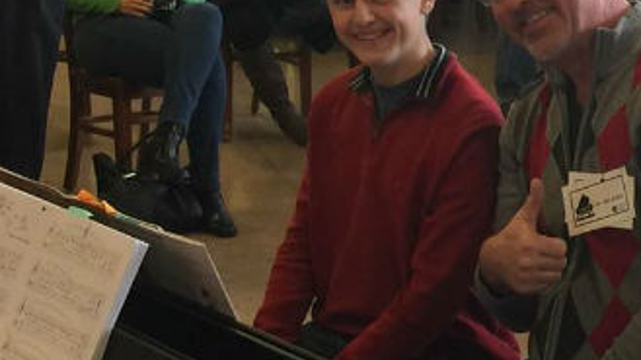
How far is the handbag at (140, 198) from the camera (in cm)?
452.5
